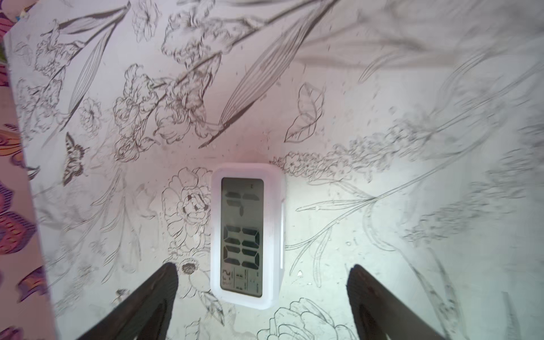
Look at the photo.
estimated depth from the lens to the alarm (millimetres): 191
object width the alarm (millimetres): 76
